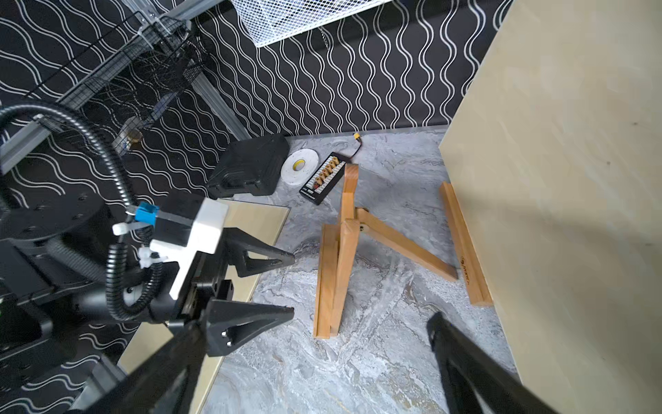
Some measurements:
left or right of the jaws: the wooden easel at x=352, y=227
Pretty sure it's right.
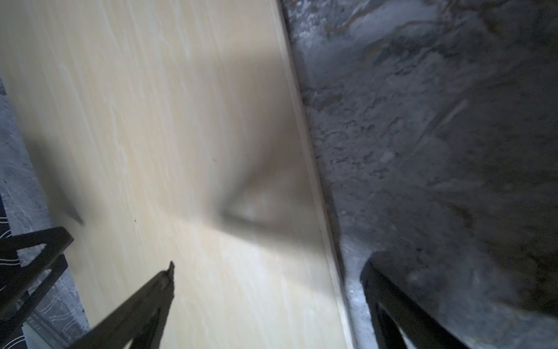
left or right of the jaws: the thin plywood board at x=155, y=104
Pretty sure it's left.
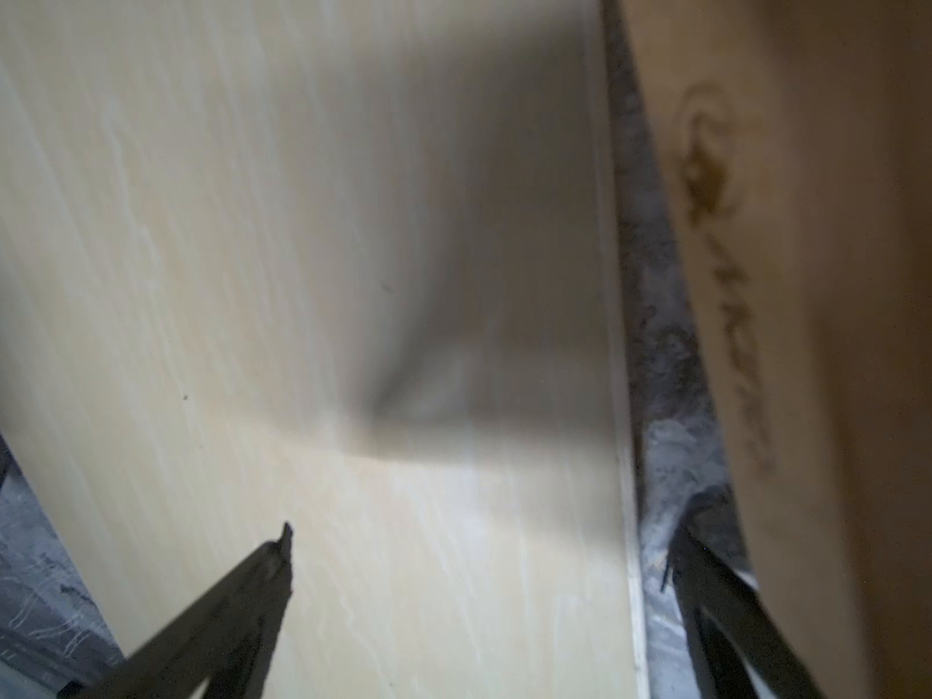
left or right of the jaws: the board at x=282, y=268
Pretty sure it's left.
